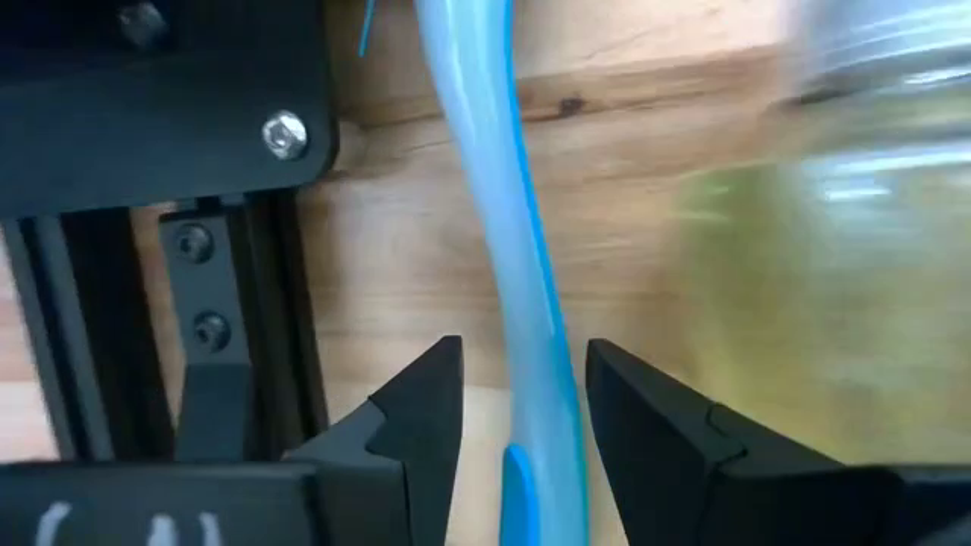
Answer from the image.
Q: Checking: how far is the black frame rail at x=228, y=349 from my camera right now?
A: 4.4 inches
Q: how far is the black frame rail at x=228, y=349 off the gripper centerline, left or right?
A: 2.8 inches to the left
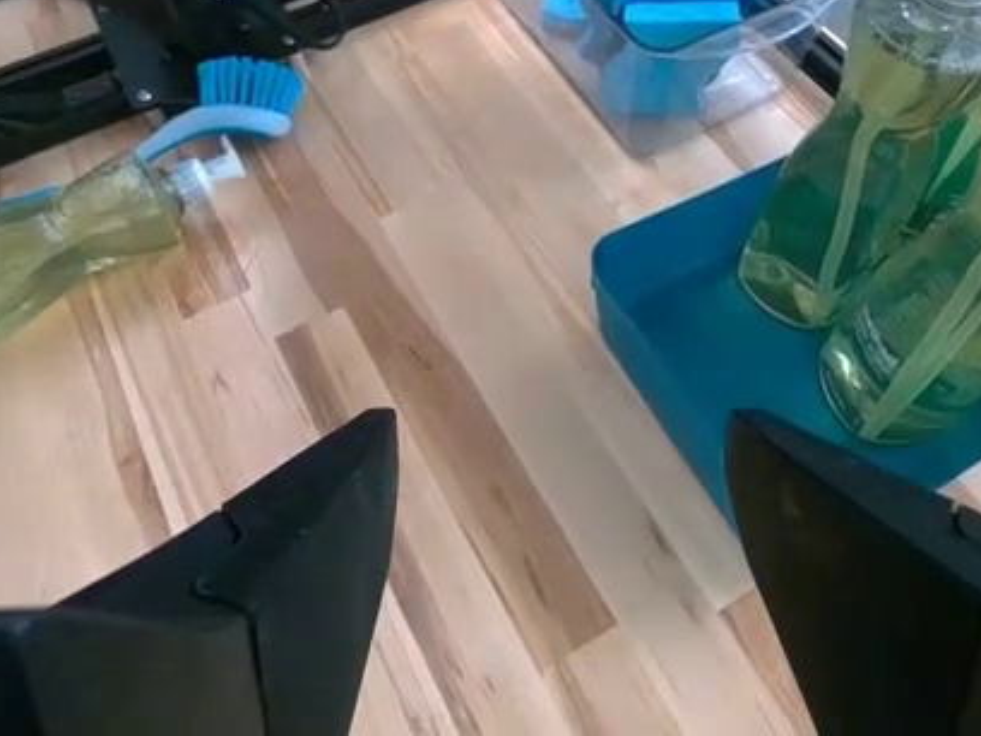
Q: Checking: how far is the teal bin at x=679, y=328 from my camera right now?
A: 17.8 inches
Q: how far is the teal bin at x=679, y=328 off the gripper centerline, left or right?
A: 3.6 inches to the right
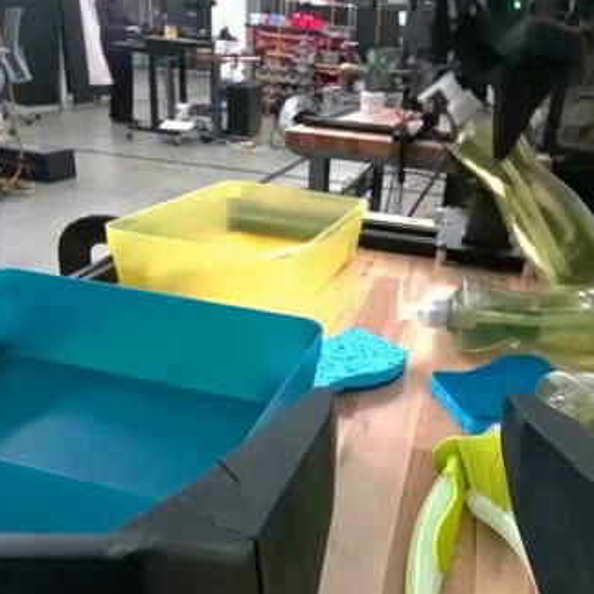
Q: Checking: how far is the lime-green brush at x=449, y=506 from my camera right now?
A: 12.2 inches
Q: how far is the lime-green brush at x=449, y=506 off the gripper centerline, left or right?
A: 1.1 inches to the right
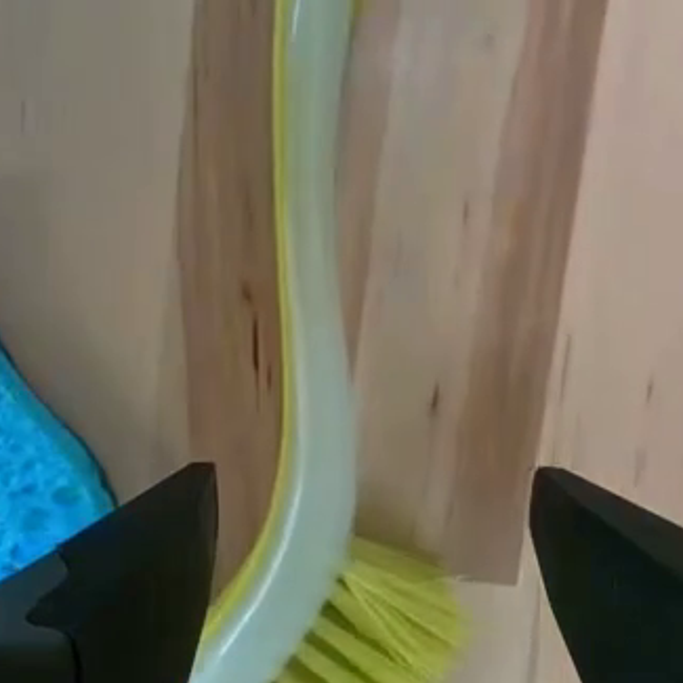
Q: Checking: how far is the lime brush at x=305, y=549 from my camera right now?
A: 5.3 inches
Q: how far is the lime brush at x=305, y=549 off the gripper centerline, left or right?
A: 0.6 inches to the left
